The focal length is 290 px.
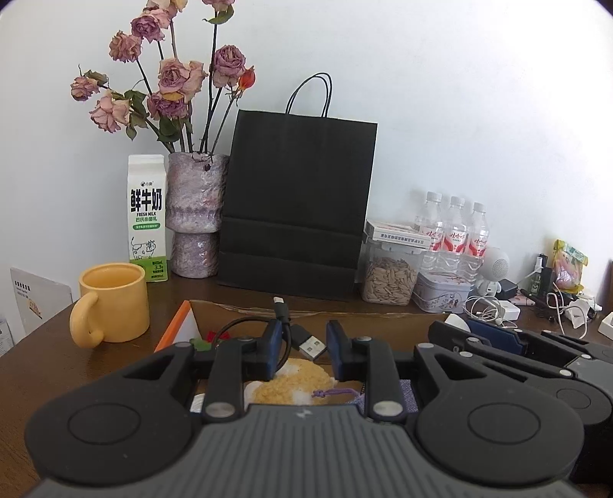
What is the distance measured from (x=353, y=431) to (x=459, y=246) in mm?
613

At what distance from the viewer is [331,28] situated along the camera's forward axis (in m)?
0.491

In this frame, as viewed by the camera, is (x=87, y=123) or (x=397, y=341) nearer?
(x=397, y=341)

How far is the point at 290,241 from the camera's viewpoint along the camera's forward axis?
0.508 meters

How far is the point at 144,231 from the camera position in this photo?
450mm

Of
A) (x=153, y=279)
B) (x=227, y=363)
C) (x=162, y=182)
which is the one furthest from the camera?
(x=153, y=279)

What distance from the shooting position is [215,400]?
61mm

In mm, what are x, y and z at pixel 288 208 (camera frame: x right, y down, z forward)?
(-29, -83, 496)

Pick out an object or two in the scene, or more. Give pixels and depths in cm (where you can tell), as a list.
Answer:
- milk carton (147, 218): 44.8 cm
- vase (193, 214): 48.8 cm
- yellow plush toy (292, 385): 20.9 cm
- black USB cable (302, 340)
- open orange-edged cardboard box (174, 331): 23.5 cm

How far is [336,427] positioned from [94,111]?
51.7 centimetres

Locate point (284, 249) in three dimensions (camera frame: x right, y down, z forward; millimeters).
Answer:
(-36, -11, 512)

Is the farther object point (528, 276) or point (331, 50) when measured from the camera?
point (528, 276)

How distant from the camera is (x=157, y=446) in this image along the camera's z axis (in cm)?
4.2

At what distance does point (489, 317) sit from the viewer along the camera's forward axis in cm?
48.8

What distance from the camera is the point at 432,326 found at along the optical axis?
7.34 inches

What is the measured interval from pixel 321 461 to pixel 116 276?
40.1 cm

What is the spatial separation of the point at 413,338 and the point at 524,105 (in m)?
0.695

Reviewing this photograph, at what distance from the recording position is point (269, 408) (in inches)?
2.32
